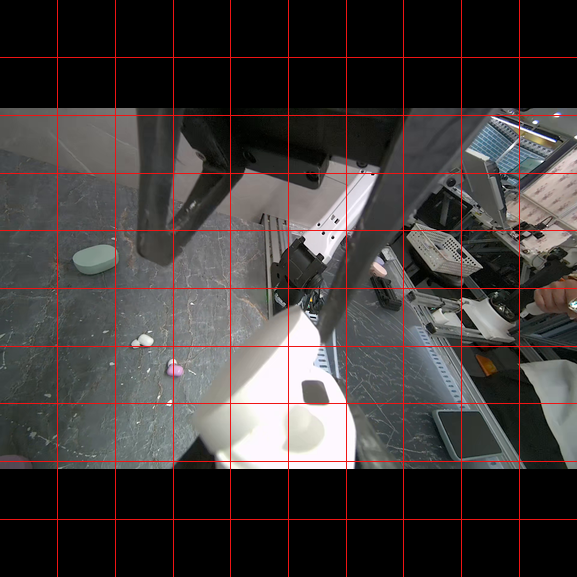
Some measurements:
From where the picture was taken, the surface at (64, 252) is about 355 mm away.
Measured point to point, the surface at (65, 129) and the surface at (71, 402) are 574 mm apart.
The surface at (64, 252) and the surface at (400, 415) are 696 mm apart.
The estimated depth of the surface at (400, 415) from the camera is 413 mm.
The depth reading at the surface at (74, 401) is 251 mm.
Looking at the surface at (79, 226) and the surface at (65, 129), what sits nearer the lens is the surface at (79, 226).
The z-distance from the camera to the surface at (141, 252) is 81 mm.
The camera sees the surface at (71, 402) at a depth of 249 mm.
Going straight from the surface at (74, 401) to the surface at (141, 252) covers 307 mm.
